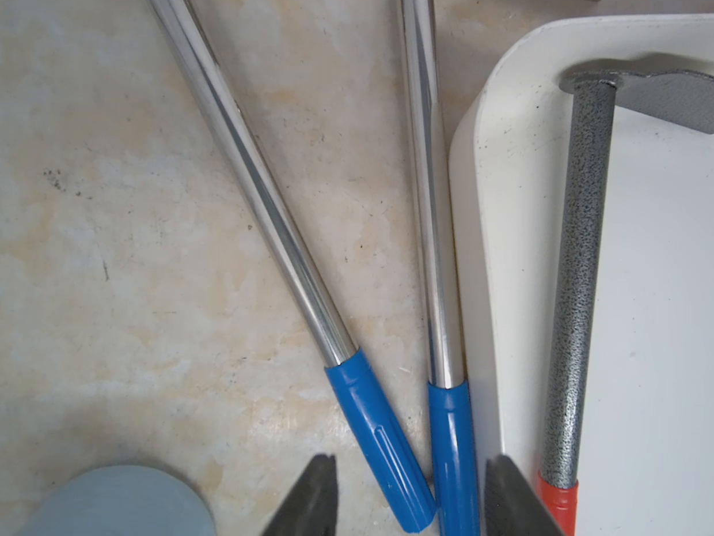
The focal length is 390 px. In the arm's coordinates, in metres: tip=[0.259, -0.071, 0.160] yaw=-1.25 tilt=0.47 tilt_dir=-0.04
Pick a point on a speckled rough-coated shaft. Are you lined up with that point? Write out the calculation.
Speckled rough-coated shaft: at (596, 91)
Where the gripper would land: (353, 315)
Error right in the picture ≈ 0.124 m
Error up in the picture ≈ 0.118 m
Picture right, in the arm's axes = (cos(yaw), sin(yaw)) = (cos(-1.25), sin(-1.25)) = (0.315, -0.949)
Picture up, in the arm's axes = (-sin(yaw), cos(yaw)) = (0.949, 0.315)
Move = error right × picture right + error up × picture up = 0.124 × (0.315, -0.949) + 0.118 × (0.949, 0.315) = (0.151, -0.081) m
Target = tip + move = (0.259, -0.071) + (0.151, -0.081) = (0.410, -0.152) m
Distance to move = √(0.151² + (-0.081)²) = 0.171 m
Lined up (within 0.02 m)? 0.171 ≥ 0.02, so no
